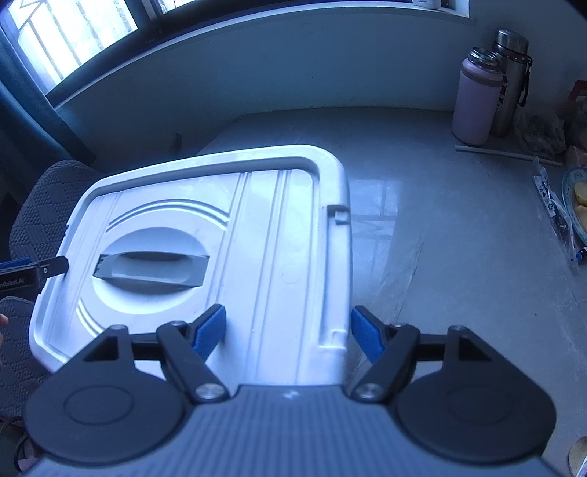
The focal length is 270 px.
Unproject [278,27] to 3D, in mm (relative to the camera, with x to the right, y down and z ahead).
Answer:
(-37, -435, 412)

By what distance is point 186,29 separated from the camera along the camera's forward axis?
0.477 meters

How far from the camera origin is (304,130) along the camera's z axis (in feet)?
1.753

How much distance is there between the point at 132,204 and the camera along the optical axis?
0.219 meters

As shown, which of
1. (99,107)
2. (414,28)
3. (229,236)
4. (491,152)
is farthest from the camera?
(99,107)

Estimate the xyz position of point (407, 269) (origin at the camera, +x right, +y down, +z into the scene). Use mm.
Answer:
(144, 29, 338)

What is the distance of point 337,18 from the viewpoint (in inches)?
14.99

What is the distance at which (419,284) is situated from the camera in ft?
1.065

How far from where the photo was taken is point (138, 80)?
521mm

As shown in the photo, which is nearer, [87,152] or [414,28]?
[414,28]

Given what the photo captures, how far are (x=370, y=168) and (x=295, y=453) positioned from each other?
45.5cm

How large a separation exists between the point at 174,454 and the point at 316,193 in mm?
168

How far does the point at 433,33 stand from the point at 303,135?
1.160 ft

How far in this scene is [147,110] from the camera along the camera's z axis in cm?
60.6

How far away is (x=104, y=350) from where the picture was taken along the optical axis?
0.242ft

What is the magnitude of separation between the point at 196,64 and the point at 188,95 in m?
0.097

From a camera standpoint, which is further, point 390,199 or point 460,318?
point 390,199
